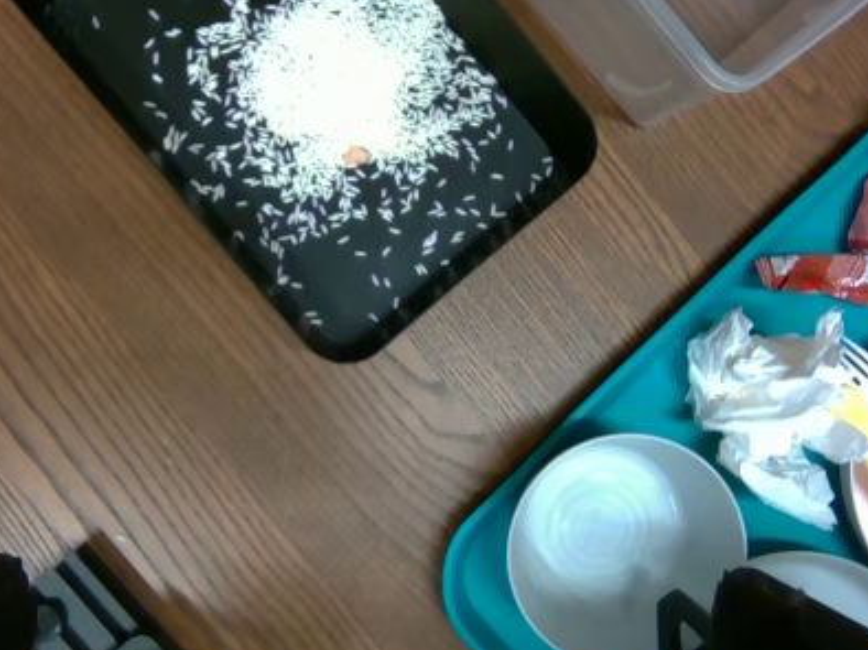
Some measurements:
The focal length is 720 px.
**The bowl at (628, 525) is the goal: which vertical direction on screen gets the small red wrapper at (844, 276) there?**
down

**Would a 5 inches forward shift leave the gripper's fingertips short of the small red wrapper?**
yes

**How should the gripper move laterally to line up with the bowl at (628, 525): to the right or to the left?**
right

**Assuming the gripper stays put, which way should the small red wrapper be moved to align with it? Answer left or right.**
left

